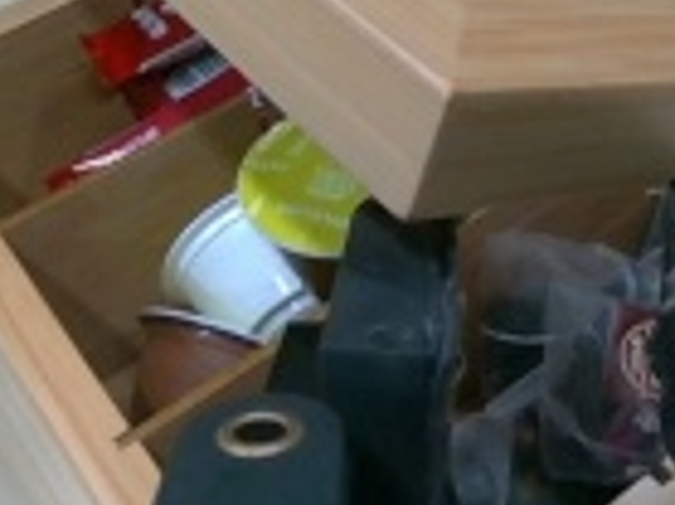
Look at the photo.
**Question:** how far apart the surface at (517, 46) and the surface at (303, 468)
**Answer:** around 0.039 m

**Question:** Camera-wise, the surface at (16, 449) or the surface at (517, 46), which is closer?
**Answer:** the surface at (517, 46)

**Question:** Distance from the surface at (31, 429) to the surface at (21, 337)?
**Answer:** around 0.084 m

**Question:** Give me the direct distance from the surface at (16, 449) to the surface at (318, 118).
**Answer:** around 0.233 m

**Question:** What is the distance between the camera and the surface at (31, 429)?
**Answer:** around 0.301 m

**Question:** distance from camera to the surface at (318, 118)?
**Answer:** around 0.090 m

